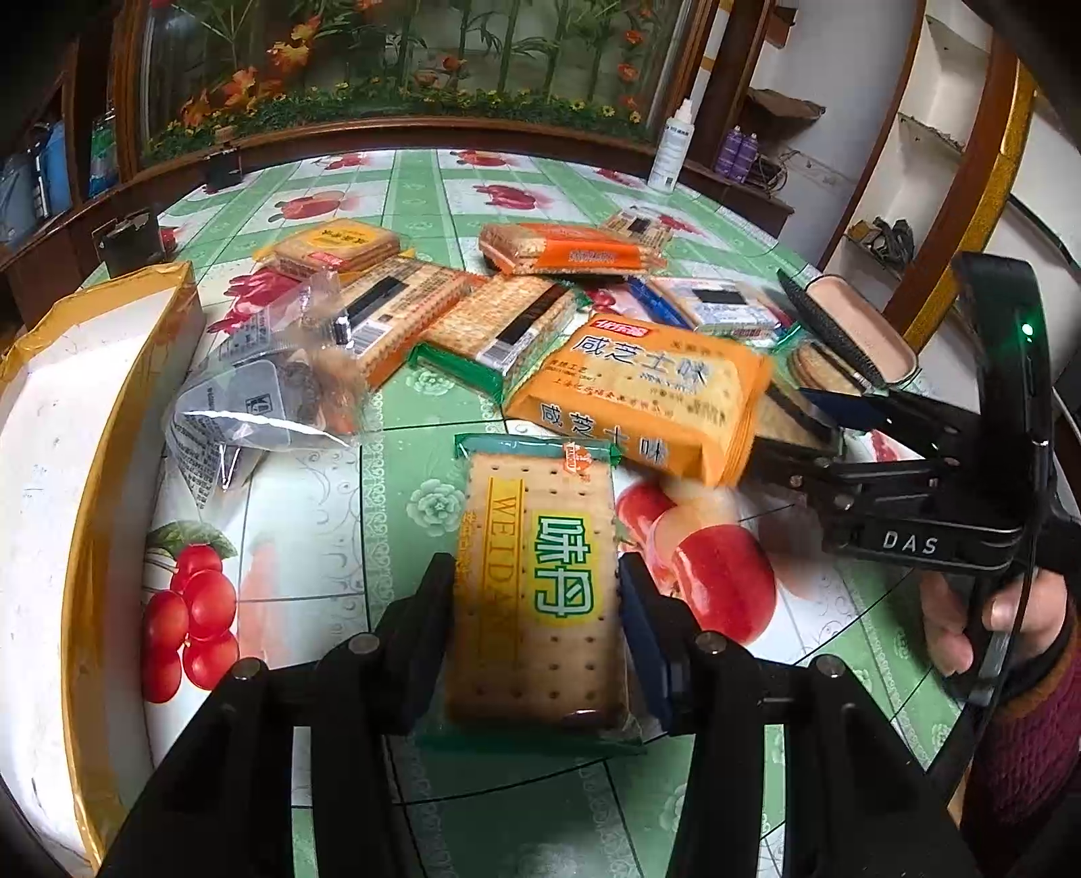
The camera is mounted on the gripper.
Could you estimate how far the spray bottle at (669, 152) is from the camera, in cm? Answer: 50.4 cm, roughly.
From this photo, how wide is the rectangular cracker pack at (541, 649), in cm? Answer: About 4.5 cm across.
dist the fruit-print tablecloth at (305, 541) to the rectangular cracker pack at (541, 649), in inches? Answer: It comes to 3.5 in.
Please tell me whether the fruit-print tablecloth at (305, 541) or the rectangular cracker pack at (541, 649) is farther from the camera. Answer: It's the fruit-print tablecloth.
